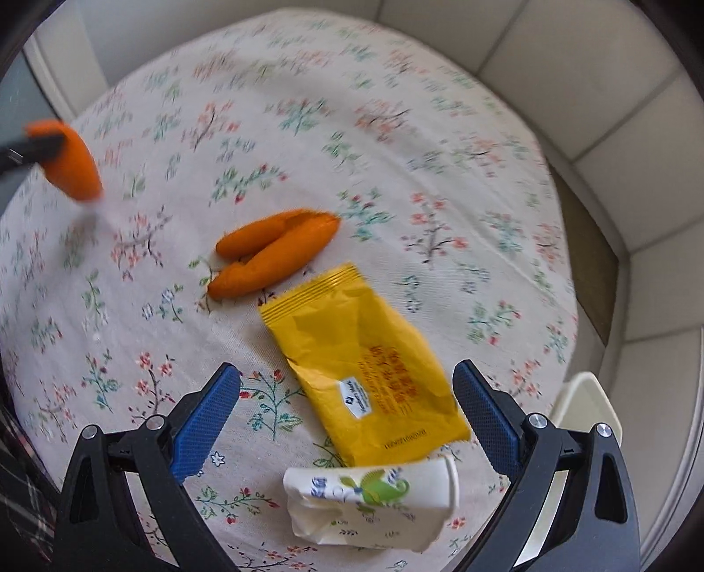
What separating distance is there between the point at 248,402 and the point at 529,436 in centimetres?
13.6

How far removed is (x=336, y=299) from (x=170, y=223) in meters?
0.125

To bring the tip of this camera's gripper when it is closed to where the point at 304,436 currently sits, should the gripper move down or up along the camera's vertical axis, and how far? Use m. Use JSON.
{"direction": "down", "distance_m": 0.046}

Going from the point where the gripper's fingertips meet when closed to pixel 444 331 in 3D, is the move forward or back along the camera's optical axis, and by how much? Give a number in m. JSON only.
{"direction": "forward", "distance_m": 0.037}

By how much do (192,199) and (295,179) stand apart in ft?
0.246

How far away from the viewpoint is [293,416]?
5.50 inches

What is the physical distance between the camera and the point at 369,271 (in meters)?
0.166

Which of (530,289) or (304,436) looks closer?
(304,436)

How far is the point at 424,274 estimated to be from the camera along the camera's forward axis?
0.172m

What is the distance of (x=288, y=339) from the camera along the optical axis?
138mm

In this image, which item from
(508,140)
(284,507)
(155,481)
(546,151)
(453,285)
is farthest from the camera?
(546,151)

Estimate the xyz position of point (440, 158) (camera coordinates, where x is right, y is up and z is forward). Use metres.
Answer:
(0.078, 0.110, 0.196)

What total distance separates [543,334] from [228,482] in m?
0.256

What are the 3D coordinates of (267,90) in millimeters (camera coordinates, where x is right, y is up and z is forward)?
(-72, 181, 188)

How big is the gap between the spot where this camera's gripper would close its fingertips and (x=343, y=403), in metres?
0.027

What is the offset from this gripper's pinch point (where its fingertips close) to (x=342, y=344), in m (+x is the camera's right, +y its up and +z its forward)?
(-0.003, 0.008, 0.016)

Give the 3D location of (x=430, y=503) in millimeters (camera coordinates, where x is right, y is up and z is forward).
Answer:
(37, -94, 89)

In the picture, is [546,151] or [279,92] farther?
[546,151]

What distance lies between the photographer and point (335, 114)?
7.51 inches

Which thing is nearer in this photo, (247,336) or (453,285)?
(247,336)

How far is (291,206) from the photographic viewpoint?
168 millimetres

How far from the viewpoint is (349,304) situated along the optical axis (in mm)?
147

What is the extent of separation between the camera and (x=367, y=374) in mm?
144

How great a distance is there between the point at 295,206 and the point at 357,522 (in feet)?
0.639

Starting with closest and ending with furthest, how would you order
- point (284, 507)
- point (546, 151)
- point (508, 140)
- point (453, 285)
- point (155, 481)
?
point (155, 481) < point (284, 507) < point (453, 285) < point (508, 140) < point (546, 151)

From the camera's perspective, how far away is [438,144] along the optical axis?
198 millimetres

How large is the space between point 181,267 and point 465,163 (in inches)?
9.21
